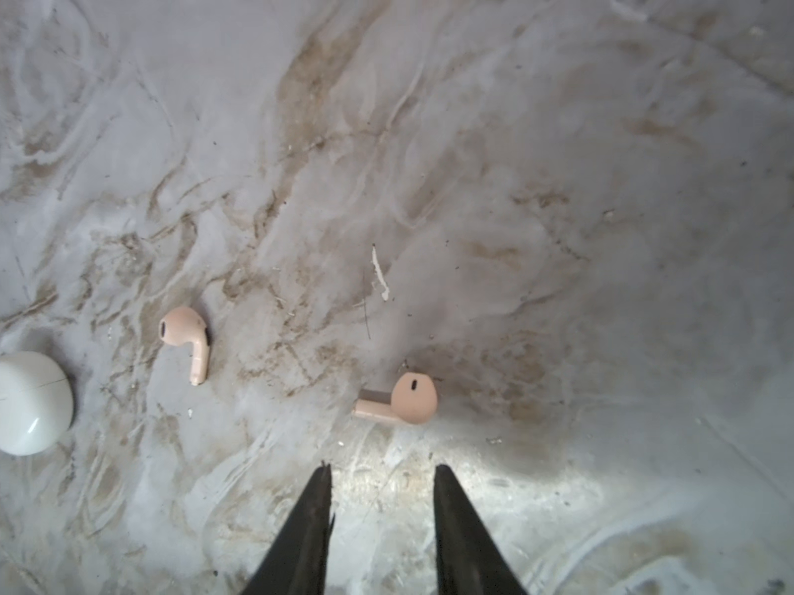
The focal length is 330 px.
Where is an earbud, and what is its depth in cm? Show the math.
Position in the image: (183, 325)
Endpoints: (170, 311), (207, 366)
Size in pixels = √((207 - 170)² + (366 - 311)²) = 66 px
Physical size ≈ 2.7 cm
Distance = focal length × physical size / size in pixels = 330 × 2.7 / 66 = 13.5 cm
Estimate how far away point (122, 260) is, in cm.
16.1
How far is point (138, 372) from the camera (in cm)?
16.3
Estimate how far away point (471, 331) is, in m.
0.12
